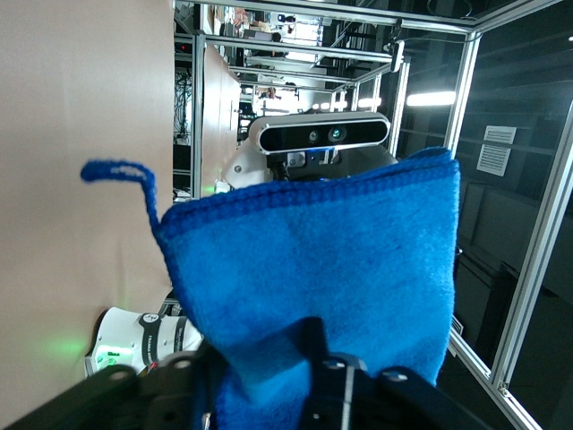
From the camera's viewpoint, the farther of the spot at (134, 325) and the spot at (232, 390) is the spot at (134, 325).
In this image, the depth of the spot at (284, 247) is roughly 129 mm.
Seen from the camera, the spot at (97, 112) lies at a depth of 735 mm.
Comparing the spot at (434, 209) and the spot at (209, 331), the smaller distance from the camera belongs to the spot at (209, 331).
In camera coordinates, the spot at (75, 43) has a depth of 640 mm.
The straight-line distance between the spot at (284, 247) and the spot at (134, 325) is 768 mm.
